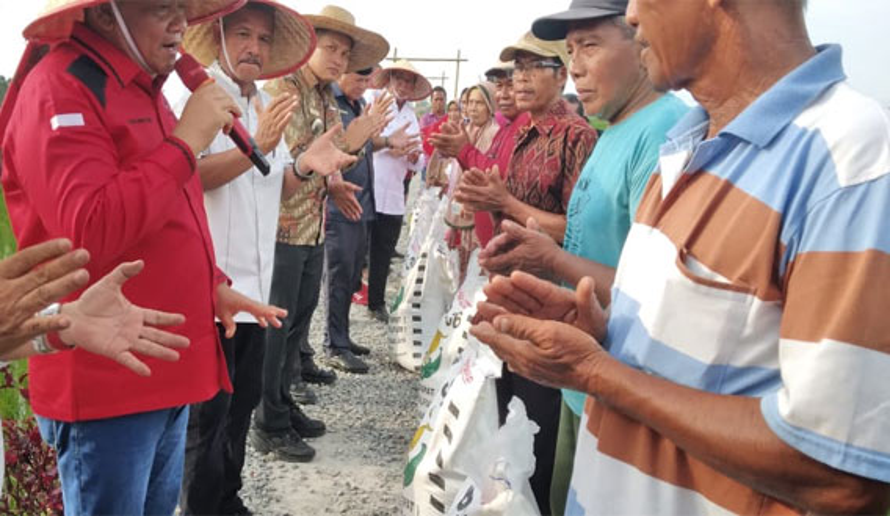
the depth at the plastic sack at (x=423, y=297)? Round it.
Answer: 3.8 metres
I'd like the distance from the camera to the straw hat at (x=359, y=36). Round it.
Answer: 3.4 metres
